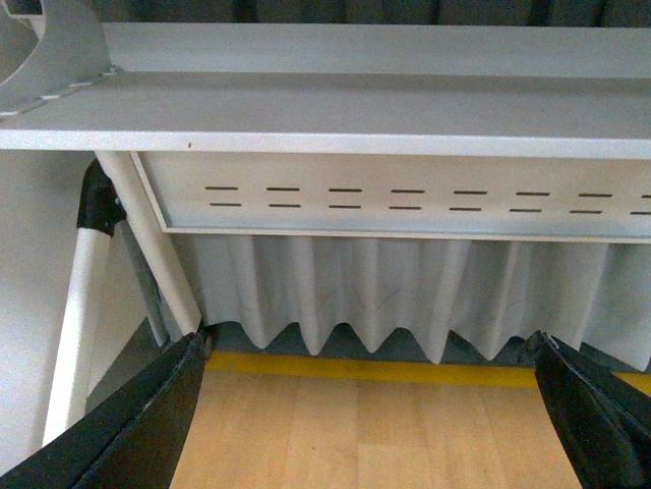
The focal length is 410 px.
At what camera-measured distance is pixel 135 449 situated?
0.233 feet

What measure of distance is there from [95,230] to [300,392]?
17.00 inches

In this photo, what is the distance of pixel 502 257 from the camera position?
672mm

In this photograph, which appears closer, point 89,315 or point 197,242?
point 89,315

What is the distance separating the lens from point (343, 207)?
600mm

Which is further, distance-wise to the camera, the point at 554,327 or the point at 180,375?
the point at 554,327

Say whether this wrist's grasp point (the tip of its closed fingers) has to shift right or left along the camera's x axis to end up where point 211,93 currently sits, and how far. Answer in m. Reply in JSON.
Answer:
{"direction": "left", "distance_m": 0.143}

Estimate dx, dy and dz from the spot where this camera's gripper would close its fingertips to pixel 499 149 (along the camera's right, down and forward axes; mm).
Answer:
(176, -128, 326)

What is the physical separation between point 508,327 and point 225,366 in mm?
542

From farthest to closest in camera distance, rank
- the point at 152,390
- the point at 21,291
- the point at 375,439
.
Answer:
the point at 375,439
the point at 21,291
the point at 152,390

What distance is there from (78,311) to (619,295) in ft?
2.703

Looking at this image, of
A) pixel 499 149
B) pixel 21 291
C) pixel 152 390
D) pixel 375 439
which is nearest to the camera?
pixel 152 390

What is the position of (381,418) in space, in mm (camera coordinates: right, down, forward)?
(98, 290, 700)

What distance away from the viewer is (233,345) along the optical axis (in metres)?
0.805

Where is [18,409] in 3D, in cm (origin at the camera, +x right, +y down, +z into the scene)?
(-34.5, 17.8, 45.3)

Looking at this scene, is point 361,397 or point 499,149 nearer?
point 499,149

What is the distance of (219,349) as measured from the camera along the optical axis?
794mm

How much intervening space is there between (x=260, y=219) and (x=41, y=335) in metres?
0.318

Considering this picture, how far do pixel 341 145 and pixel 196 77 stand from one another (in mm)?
192

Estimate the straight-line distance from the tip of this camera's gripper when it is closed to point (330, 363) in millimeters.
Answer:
705

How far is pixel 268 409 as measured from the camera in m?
0.710

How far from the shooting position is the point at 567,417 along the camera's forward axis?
0.280 feet

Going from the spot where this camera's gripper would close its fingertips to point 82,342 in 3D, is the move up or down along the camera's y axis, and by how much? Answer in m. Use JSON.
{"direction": "down", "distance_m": 0.091}

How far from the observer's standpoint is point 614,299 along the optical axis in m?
0.678

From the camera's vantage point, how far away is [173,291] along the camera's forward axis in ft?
2.244

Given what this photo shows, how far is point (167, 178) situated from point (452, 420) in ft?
1.964

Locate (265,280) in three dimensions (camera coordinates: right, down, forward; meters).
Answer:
(-0.108, 0.055, 0.738)
